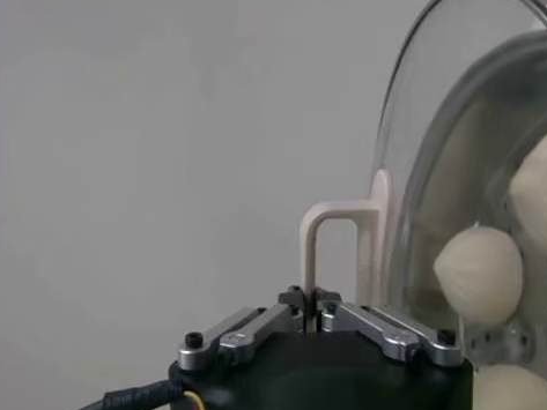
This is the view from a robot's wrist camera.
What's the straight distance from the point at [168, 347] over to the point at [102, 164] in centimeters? around 29.3 cm
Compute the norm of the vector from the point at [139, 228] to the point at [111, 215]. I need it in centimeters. around 4.3 cm
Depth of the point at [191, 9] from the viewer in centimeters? around 50.6 cm
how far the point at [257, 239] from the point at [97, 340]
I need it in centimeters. around 29.7 cm
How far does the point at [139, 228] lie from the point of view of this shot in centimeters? around 56.1 cm
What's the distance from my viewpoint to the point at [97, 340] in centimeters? around 59.5 cm
